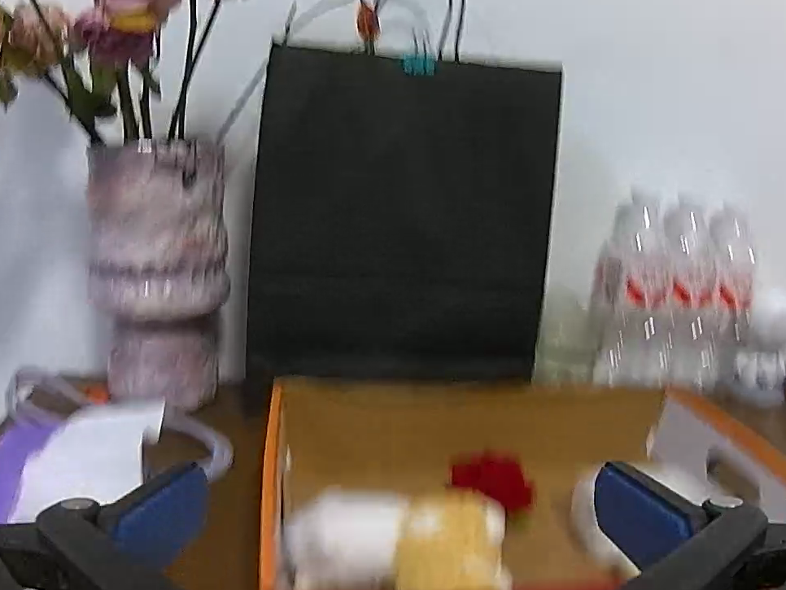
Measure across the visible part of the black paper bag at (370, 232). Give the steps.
Physical size ≈ 25.0 cm
Edges: (251, 223), (548, 247)
Size in the image = √((548 - 251)² + (247 - 223)²) = 298 px
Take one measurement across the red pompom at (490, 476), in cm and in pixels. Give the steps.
Physical size ≈ 6.2 cm
Edges: (457, 459), (534, 499)
Size in the image = √((534 - 457)² + (499 - 459)²) = 87 px
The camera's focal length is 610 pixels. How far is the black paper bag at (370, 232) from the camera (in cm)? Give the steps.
Depth = focal length · physical size / size in the image = 610 · 25.0 / 298 = 51.2 cm
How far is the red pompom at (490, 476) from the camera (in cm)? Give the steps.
Depth = focal length · physical size / size in the image = 610 · 6.2 / 87 = 43.5 cm
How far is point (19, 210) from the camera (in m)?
0.556
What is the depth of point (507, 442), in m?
0.469
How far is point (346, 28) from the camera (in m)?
0.514
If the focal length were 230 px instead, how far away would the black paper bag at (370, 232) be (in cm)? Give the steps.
Depth = focal length · physical size / size in the image = 230 · 25.0 / 298 = 19.3 cm
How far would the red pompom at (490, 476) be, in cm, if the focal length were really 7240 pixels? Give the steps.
Depth = focal length · physical size / size in the image = 7240 · 6.2 / 87 = 516.0 cm
